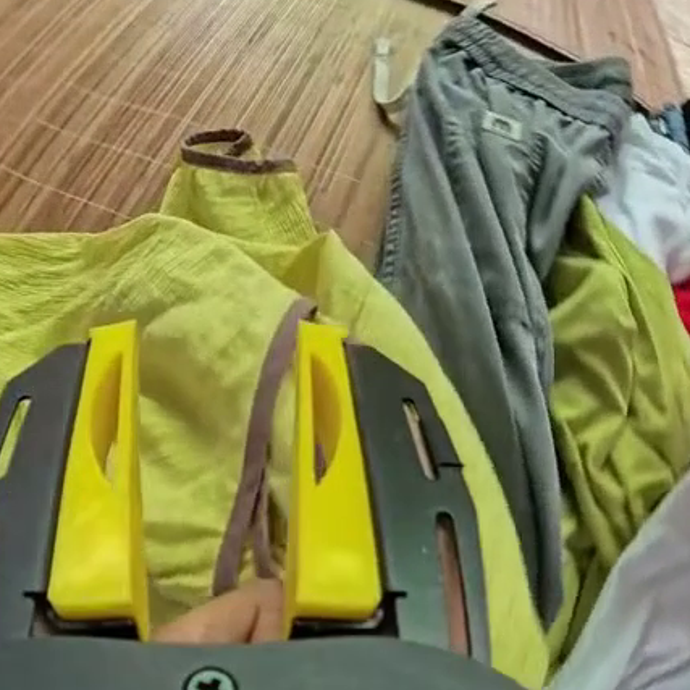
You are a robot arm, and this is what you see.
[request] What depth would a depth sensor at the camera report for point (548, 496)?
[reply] 22.6 centimeters
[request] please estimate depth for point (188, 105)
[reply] 38.7 centimeters
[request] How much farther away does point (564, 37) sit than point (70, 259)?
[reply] 22.1 centimeters
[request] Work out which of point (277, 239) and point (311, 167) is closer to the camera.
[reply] point (277, 239)
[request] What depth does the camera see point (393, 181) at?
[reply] 37.7 centimeters
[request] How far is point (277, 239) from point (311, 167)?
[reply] 10.4 centimeters
